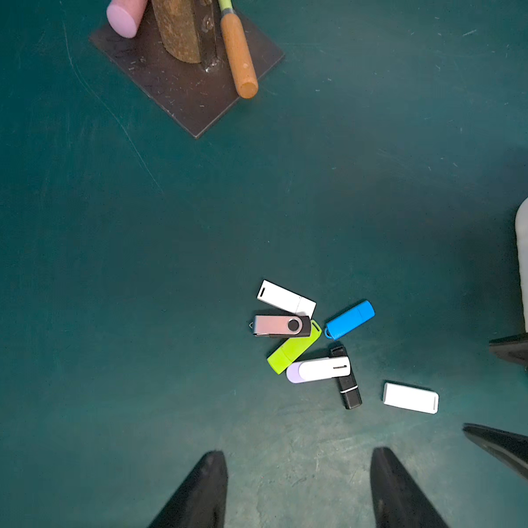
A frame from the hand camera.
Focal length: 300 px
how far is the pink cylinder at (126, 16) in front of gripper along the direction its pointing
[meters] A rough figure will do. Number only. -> 0.28
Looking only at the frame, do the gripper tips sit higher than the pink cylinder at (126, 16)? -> no
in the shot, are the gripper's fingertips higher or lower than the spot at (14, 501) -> higher
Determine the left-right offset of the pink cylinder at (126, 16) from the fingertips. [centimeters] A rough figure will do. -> 16 left
